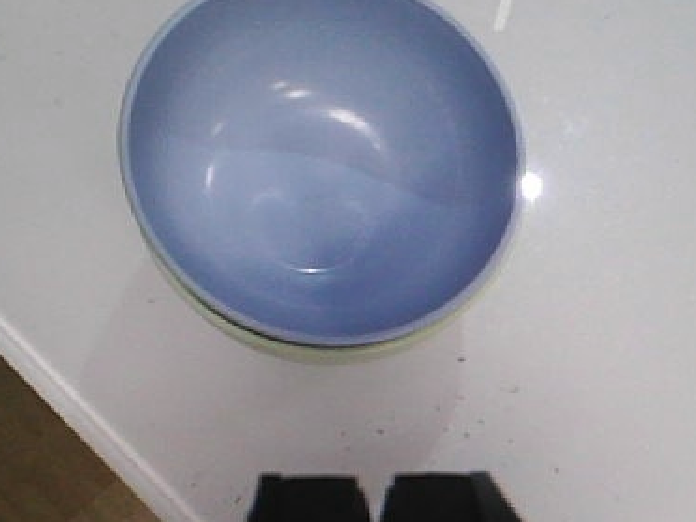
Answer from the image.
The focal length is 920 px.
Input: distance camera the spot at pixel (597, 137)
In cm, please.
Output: I'd say 40.0 cm.
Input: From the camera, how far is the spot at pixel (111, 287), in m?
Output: About 0.361 m.
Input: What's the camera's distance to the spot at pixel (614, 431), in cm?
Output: 34.2 cm, roughly.
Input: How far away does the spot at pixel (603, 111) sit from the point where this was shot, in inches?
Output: Somewhere near 16.0 in.
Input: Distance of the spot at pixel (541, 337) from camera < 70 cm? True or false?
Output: True
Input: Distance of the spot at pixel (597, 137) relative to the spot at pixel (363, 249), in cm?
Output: I get 12.2 cm.
